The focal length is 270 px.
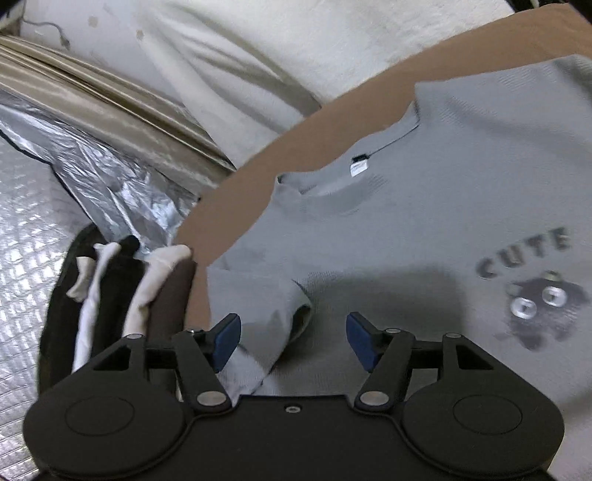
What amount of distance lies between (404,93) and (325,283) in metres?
0.209

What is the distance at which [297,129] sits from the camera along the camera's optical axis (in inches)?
15.28

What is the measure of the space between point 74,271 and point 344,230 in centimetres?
38.8

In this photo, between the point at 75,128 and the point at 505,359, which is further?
the point at 75,128

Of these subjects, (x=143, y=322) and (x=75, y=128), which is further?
(x=75, y=128)

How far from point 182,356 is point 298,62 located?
48.1 centimetres

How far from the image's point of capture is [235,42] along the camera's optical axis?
1.330ft

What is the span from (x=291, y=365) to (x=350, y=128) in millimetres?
245

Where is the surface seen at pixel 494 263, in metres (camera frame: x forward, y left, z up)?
(0.113, -0.104, -0.005)

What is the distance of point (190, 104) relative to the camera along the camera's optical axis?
2.081 ft

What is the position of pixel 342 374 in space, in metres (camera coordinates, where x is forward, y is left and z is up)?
(0.147, -0.029, -0.071)

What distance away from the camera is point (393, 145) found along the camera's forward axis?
7.93 inches

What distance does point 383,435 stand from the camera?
44 millimetres

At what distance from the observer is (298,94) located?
50.7 cm

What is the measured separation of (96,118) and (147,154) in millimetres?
285

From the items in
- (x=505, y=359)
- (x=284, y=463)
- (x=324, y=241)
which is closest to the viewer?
(x=284, y=463)

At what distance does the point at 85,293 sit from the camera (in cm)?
31.3

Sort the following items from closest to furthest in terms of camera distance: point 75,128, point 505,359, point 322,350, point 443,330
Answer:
point 505,359
point 443,330
point 322,350
point 75,128

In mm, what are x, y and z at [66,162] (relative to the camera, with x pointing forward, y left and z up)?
(756, 890, 359)

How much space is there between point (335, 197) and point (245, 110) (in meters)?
0.520

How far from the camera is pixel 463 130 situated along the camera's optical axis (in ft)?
0.495

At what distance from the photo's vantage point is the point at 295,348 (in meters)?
0.188

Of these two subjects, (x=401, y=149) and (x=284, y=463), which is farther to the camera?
(x=401, y=149)
